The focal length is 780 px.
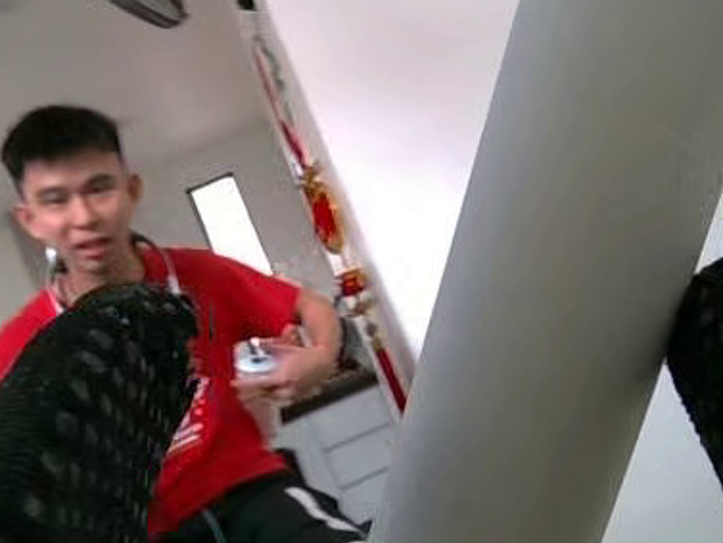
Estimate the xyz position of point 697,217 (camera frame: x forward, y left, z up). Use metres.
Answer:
(0.086, -0.037, 0.006)

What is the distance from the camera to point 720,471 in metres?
0.08

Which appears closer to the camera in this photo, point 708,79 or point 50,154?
point 708,79

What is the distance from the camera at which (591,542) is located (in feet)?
0.31

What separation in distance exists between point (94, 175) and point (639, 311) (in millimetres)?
1046

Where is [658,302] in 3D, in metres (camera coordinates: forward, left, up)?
(0.087, -0.033, -0.003)

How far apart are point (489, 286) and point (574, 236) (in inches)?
0.42

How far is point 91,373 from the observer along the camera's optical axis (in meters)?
0.07

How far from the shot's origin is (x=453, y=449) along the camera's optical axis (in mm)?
89

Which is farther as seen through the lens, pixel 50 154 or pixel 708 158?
pixel 50 154

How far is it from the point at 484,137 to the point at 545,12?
0.59 inches

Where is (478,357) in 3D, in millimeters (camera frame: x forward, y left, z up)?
(88, -13, -10)

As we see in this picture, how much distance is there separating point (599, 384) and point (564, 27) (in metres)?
0.04

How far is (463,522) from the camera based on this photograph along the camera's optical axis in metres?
0.09

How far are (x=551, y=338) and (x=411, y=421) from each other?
2.1 centimetres

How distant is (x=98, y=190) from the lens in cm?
105.7

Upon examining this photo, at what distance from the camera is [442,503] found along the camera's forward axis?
89 millimetres

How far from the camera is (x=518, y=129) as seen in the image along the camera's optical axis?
0.09 m

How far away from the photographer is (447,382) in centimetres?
9.0

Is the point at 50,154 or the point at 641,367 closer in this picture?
the point at 641,367
